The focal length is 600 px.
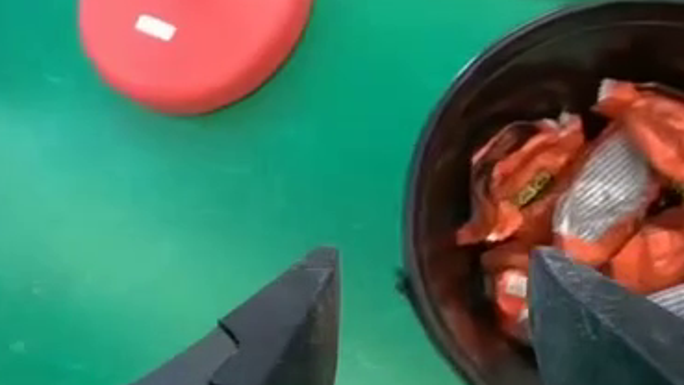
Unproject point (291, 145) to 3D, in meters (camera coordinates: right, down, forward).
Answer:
(-0.027, -0.027, 0.343)

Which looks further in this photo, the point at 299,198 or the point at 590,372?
the point at 299,198

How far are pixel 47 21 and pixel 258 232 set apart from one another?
0.222 meters

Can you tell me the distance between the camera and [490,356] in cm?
21.7

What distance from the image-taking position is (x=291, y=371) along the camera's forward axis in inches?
2.88

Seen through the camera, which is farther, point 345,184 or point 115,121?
point 115,121

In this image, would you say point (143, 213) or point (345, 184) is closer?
point (345, 184)

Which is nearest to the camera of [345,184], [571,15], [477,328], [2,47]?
[571,15]

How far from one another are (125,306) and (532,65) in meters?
0.260

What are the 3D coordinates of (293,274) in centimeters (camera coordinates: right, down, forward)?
(-0.7, 1.3, 9.4)

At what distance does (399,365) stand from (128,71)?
0.735 feet

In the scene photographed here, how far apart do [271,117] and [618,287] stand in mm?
284

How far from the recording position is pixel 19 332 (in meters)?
0.369

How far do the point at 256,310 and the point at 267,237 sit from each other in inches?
10.06

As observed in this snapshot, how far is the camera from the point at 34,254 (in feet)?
1.244

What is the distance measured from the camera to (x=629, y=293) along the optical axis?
0.082m

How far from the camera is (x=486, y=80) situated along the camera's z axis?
8.09 inches

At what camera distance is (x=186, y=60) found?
344 mm

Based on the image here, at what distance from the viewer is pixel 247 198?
34.4 cm

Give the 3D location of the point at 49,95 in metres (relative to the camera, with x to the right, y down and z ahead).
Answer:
(-0.189, -0.063, 0.405)

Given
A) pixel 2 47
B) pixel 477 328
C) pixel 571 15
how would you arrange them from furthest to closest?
pixel 2 47 → pixel 477 328 → pixel 571 15

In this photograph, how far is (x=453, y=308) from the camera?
0.711 ft

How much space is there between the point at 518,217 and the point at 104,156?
258 millimetres
